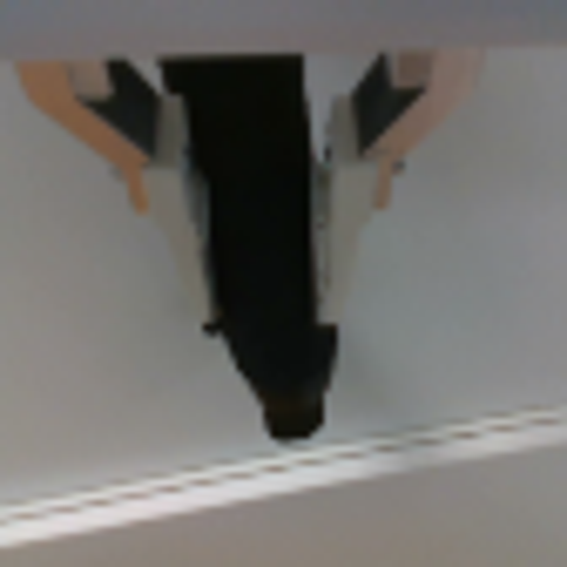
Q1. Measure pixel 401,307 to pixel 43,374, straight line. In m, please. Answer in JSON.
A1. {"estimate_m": 0.150}

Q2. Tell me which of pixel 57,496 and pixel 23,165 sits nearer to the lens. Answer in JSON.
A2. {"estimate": "pixel 23,165"}

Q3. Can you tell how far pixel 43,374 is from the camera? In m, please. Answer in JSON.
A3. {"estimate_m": 0.294}

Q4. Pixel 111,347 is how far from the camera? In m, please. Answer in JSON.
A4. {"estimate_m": 0.290}

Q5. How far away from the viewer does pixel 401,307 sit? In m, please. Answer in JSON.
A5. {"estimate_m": 0.297}

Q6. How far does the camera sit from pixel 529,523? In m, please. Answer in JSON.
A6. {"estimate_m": 0.382}

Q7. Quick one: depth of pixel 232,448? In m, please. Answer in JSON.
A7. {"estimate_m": 0.340}

